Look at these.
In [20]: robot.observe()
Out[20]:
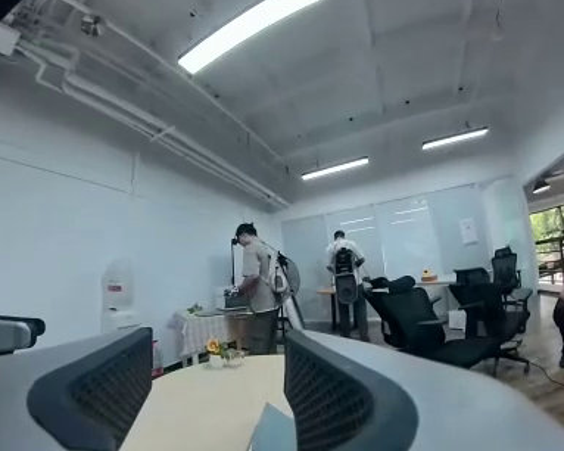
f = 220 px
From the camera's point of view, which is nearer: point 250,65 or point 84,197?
point 84,197
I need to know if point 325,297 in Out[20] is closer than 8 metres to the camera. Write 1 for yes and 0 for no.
1
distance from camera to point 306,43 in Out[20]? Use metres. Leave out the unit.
2.31
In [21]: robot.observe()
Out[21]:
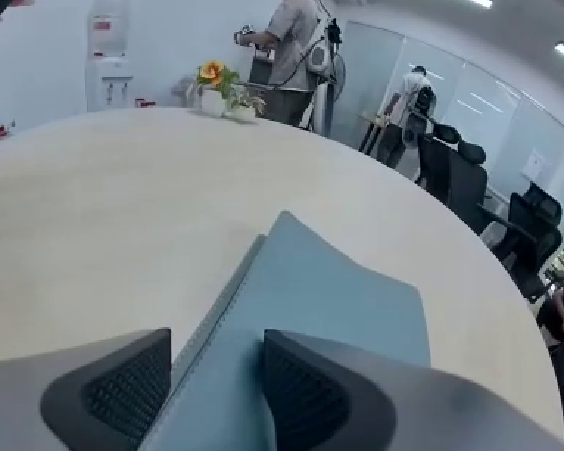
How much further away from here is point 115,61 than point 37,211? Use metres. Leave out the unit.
0.86
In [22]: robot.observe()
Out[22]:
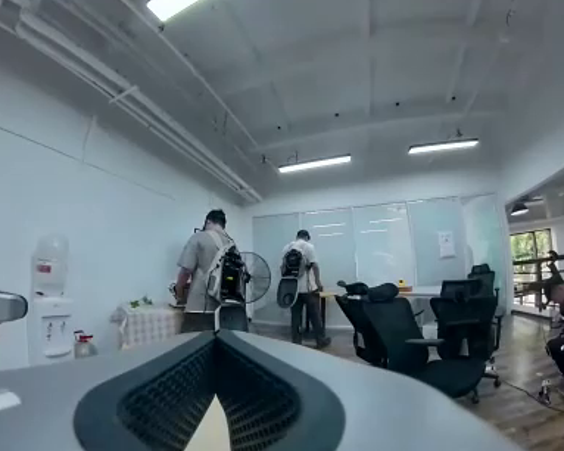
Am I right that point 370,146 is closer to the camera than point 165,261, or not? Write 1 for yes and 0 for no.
0
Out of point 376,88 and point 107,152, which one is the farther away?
point 376,88
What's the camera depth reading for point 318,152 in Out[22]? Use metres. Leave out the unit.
4.57
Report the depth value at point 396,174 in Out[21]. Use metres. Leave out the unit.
0.62
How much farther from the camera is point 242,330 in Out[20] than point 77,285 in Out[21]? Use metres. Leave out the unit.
2.12
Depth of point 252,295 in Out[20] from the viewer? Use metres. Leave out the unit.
2.01
